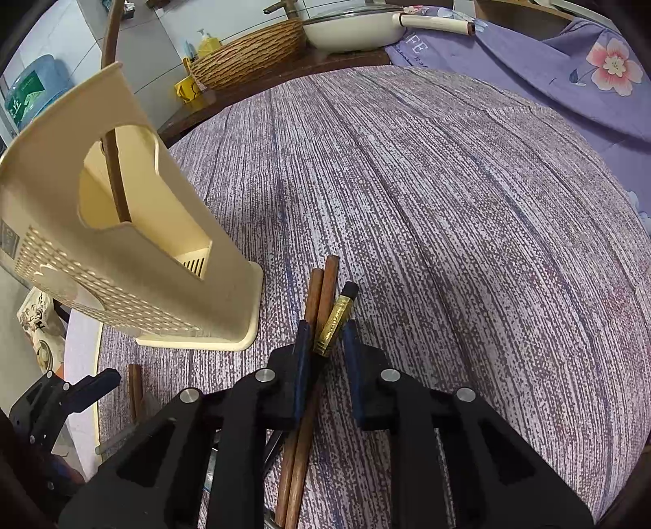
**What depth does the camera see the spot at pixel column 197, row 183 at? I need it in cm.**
approx. 27.2 cm

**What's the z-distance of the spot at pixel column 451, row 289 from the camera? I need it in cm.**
approx. 12.6 cm

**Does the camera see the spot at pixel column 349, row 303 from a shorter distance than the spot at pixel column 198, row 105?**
yes

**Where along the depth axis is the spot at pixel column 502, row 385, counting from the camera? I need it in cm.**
approx. 9.0 cm

